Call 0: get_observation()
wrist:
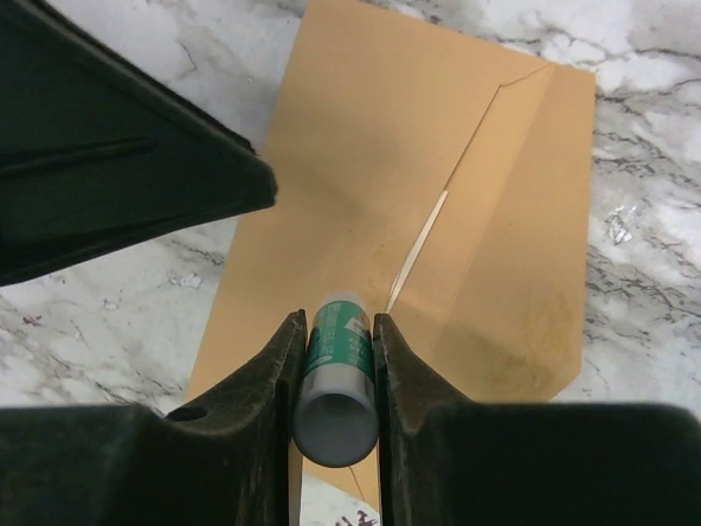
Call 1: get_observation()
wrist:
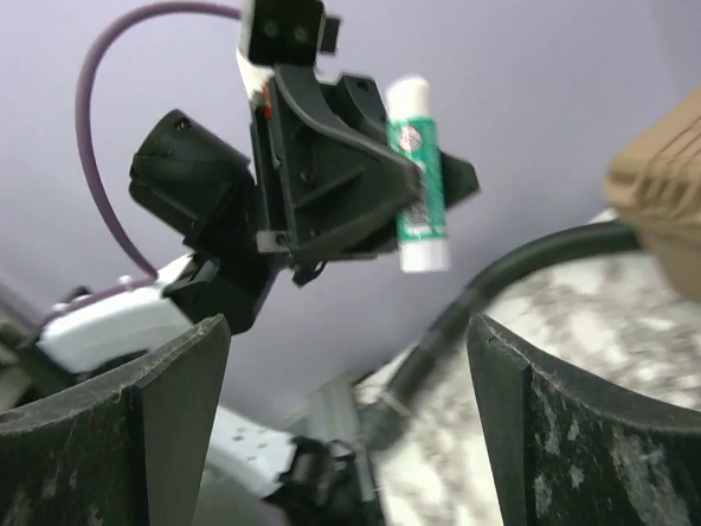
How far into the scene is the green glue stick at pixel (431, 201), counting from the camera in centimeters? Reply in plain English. The depth of the green glue stick at pixel (431, 201) is 18.0 centimetres.
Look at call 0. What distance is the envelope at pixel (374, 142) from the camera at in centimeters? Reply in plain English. The camera's distance to the envelope at pixel (374, 142) comes out to 20.8 centimetres.
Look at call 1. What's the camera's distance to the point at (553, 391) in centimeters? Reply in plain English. The range from the camera to the point at (553, 391) is 8.2 centimetres.
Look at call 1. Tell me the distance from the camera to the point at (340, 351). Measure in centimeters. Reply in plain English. The scene depth at the point at (340, 351) is 85.7 centimetres.
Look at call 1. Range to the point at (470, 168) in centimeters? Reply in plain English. Along the camera's viewing axis, the point at (470, 168) is 18.3 centimetres out.
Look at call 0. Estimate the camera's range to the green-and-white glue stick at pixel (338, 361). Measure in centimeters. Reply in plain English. The distance from the camera to the green-and-white glue stick at pixel (338, 361) is 11.3 centimetres.
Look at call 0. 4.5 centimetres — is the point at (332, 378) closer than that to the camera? no
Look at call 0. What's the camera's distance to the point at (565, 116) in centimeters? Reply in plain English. The scene depth at the point at (565, 116) is 18.7 centimetres.
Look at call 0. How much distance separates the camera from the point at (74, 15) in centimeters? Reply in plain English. Relative to the camera, the point at (74, 15) sits at a depth of 24.4 centimetres.
